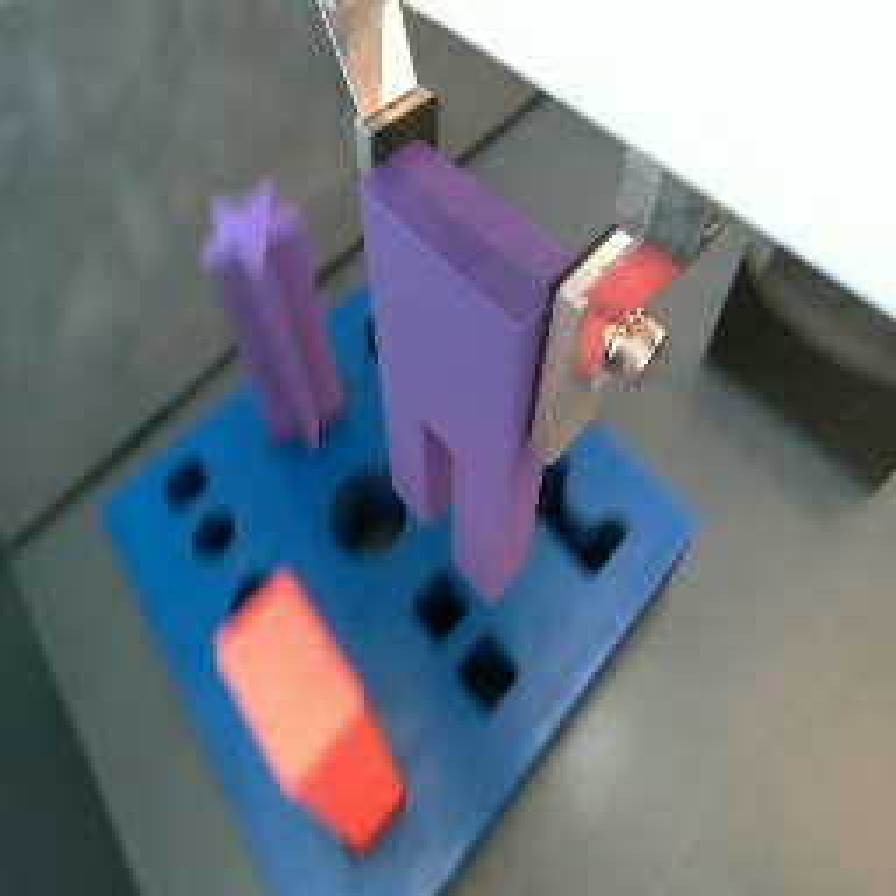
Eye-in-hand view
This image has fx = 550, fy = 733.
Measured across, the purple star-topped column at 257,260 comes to 1.7 inches.
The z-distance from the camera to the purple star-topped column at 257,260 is 9.0 inches.
